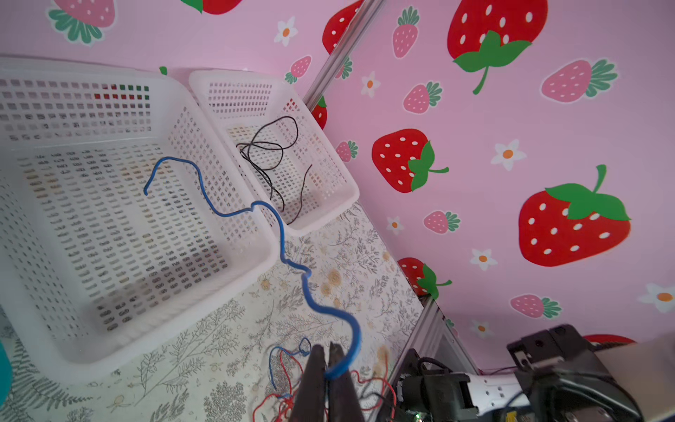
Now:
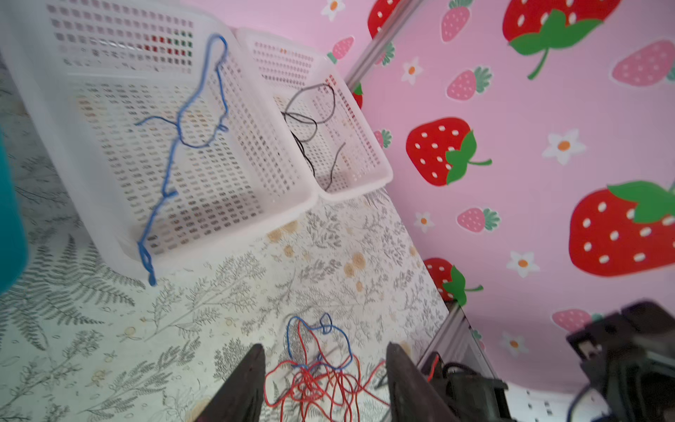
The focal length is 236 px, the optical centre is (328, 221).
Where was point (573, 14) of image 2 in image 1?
[506, 35]
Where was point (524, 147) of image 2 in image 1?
[475, 156]
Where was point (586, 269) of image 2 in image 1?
[534, 260]
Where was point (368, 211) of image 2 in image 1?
[340, 226]
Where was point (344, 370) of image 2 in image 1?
hidden
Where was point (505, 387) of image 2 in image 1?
[468, 380]
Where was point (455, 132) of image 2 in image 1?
[414, 142]
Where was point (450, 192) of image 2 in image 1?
[415, 197]
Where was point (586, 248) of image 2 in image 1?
[533, 242]
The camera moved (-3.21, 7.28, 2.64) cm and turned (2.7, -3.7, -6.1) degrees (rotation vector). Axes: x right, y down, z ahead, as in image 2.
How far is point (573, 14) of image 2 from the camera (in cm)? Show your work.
Same point in image 1: (506, 35)
Lens distortion: small, but non-square pixels can throw off triangulation
Estimated depth ≈ 43.9 cm
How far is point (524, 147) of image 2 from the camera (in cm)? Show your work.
Same point in image 1: (475, 156)
Lens distortion: small
Corrected for the turn = (475, 156) rotated by (-2.7, 3.7, 6.1) degrees = (501, 182)
Shift in y = 182 − 147 = 35 px
Pixels from centre = 182 − 221 = -39 px
Depth = (focal length × move down − pixels from centre × move ahead) / shift = (236 × 7.28 − (-39) × 2.64) / 35 = (1718.08 − (-102.96)) / 35 = 1821.04 / 35 = 52.0 cm
